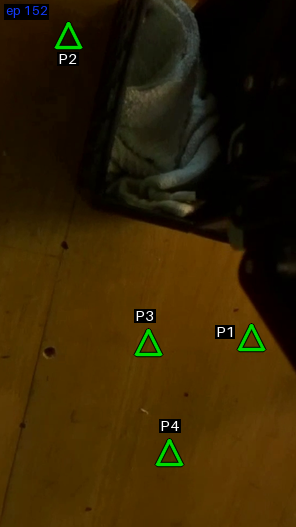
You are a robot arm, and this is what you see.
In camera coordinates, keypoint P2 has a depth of 276 millimetres.
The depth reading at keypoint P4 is 385 millimetres.
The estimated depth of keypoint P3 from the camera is 349 millimetres.
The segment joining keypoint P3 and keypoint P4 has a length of 124 millimetres.
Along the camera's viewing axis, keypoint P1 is 374 millimetres out.
